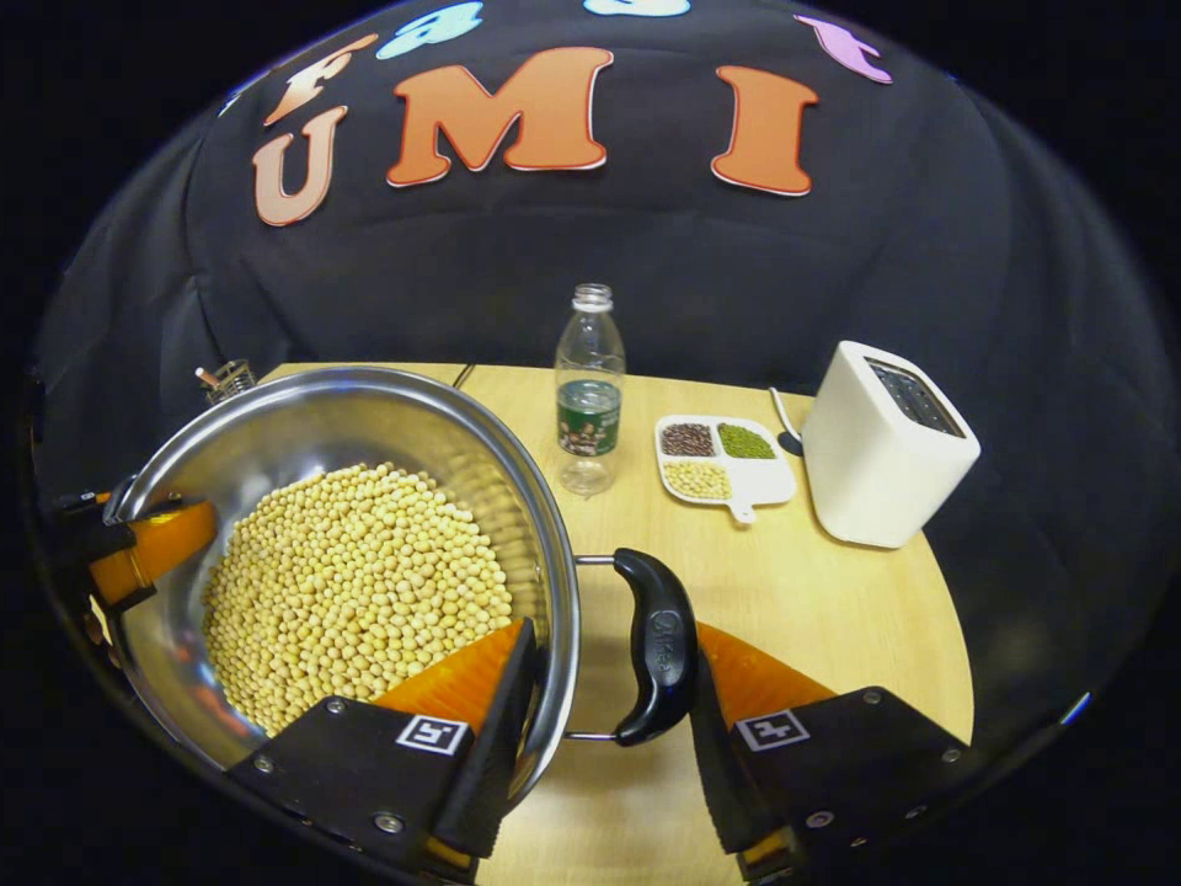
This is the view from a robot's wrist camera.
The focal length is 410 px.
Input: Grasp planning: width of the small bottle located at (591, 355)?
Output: 52 millimeters.
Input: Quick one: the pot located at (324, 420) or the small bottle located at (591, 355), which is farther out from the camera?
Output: The small bottle.
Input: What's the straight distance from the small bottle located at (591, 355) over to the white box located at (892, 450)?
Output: 266 millimeters.
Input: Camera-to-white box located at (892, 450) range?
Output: 266 millimeters.
